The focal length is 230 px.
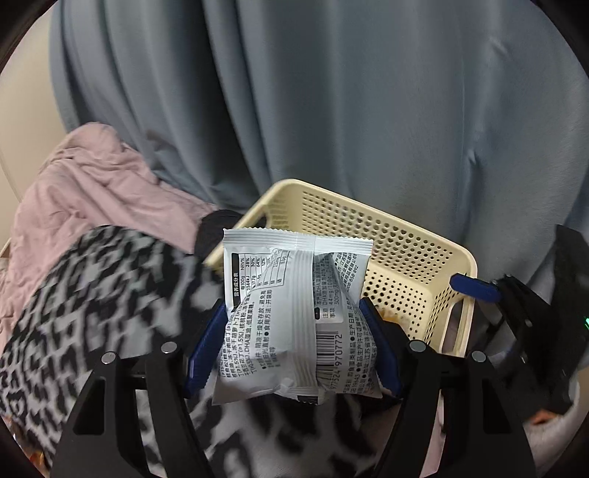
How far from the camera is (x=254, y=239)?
0.117m

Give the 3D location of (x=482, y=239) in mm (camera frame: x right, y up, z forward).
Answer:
(247, 4, 220)

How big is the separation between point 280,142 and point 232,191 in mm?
149

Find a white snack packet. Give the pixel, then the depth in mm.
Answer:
[295,316], 90 mm

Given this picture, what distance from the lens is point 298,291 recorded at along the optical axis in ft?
0.320

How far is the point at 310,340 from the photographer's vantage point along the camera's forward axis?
3.26 inches

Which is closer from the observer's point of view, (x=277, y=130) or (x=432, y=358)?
(x=432, y=358)

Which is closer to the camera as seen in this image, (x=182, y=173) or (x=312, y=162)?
(x=312, y=162)

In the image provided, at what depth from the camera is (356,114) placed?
0.258 meters

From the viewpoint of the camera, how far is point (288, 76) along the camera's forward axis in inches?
8.62

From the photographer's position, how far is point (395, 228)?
0.270 metres

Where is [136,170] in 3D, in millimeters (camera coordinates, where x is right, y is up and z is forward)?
(-475, 217, 538)

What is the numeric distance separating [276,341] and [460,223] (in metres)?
0.326

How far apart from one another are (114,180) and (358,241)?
27.72 inches

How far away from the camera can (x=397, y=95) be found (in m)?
0.182

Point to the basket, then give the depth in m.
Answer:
[405, 257], 0.290 m

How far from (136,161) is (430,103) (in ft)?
2.488

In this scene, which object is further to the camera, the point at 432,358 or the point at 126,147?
the point at 126,147

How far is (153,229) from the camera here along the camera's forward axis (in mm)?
427
